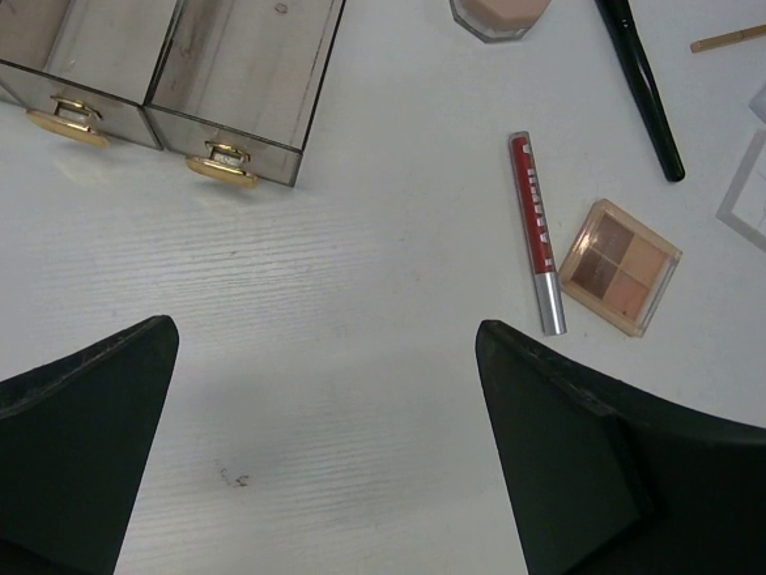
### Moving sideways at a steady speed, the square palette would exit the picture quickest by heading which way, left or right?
right

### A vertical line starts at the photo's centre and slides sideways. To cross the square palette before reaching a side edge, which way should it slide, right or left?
right

